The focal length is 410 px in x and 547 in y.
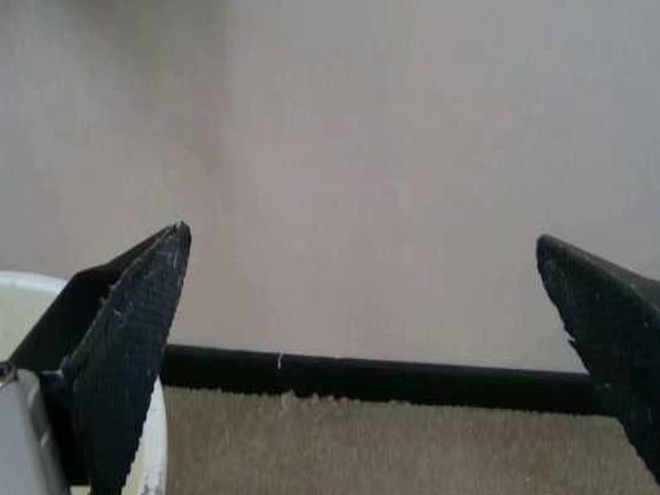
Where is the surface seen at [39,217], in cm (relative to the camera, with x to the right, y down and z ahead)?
(-33.5, -2.6, 44.9)

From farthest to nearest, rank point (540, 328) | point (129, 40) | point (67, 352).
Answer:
point (540, 328), point (129, 40), point (67, 352)

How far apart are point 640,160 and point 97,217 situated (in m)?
0.594

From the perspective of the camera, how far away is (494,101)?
0.412 m

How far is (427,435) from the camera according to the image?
500mm

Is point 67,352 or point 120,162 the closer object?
point 67,352

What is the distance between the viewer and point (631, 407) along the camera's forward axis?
0.290 ft

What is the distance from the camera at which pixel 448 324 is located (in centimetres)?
51.7

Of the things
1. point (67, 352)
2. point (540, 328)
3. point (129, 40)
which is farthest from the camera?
point (540, 328)

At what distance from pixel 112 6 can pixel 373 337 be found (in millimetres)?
396

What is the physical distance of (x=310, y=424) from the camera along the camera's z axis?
49.4cm

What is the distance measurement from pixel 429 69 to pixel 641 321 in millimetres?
347

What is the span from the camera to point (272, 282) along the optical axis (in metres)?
0.488

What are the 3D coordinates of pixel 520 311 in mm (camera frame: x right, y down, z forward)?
(233, 58, 510)

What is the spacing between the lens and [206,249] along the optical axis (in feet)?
1.539

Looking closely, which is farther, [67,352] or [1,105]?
[1,105]

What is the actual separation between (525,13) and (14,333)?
451mm

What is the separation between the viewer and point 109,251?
1.537 feet

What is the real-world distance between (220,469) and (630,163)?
1.659 feet

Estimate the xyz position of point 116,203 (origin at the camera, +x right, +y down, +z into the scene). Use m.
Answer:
(-0.240, -0.037, 0.445)

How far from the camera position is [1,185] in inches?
17.05

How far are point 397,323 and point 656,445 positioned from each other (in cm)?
43.4
